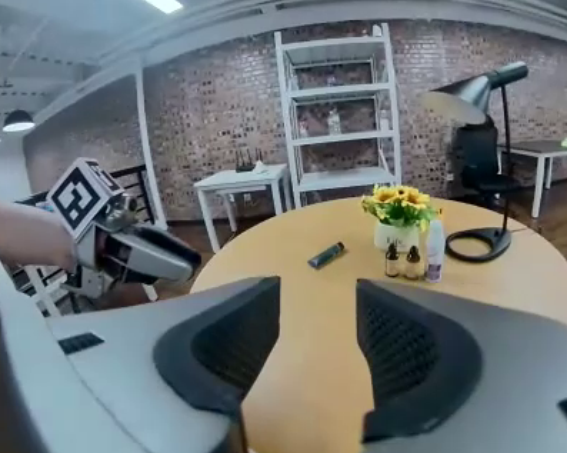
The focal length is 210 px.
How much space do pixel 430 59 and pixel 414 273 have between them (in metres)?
2.70

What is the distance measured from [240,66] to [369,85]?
1.67m

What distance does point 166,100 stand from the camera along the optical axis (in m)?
2.58

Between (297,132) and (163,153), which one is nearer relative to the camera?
(297,132)

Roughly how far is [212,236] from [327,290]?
6.520ft

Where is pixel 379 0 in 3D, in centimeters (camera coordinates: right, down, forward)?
(101.5, -253.5, 143.3)

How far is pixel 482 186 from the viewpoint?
152.0 cm

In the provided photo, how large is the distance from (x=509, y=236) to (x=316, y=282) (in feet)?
1.78

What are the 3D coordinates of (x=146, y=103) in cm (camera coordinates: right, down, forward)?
(-212.0, -167.1, 266.5)

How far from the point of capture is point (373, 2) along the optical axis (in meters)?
1.46

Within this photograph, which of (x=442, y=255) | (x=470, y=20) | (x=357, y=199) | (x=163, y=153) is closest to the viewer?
(x=442, y=255)

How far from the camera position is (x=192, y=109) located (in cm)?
254.5

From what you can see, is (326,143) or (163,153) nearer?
(326,143)

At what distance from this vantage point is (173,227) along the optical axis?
326.9cm

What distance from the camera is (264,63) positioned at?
2.11 meters

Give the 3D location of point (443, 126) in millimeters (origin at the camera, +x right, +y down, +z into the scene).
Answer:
(1883, -1110, 1913)

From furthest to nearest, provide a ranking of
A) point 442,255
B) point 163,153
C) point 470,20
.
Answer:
point 163,153 → point 470,20 → point 442,255

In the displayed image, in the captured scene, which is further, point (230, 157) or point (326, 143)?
point (230, 157)

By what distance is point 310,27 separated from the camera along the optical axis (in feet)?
5.89

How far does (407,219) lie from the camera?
1.600ft

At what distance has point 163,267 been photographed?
259mm

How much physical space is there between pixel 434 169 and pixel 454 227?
7.021 feet

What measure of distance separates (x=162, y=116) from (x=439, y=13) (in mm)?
3950
